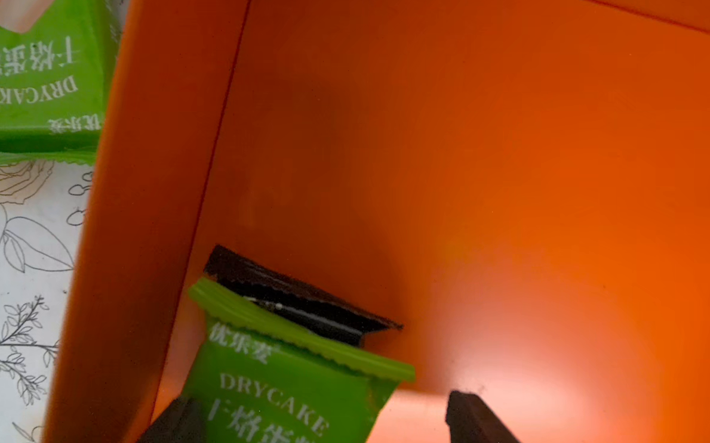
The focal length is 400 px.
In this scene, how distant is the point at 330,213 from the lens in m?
0.120

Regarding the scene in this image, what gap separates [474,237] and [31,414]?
0.510 ft

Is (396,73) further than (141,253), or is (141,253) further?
(396,73)

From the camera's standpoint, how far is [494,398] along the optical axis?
0.131 metres

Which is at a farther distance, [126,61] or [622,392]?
[622,392]

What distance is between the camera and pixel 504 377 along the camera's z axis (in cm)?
13.0

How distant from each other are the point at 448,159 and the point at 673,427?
0.099m

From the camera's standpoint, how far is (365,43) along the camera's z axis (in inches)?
4.40

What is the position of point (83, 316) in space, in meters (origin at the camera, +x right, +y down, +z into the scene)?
(-0.051, 0.016, 0.072)

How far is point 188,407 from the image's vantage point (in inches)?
3.44

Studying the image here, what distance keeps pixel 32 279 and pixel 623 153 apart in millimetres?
184

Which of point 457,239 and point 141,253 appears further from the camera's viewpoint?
point 457,239

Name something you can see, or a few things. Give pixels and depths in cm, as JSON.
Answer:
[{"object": "orange storage box", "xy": [546, 147], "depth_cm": 11.8}, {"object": "black packet", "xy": [297, 305], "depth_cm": 10.7}, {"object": "green DRYCAKE packet", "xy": [297, 377], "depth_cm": 9.1}]

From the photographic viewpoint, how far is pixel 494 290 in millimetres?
125

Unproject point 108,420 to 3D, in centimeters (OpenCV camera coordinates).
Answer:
(-6.0, 4.5, 9.6)

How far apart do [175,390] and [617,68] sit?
6.23 inches

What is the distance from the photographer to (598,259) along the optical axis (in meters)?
0.124

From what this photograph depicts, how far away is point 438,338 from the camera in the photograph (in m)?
0.127
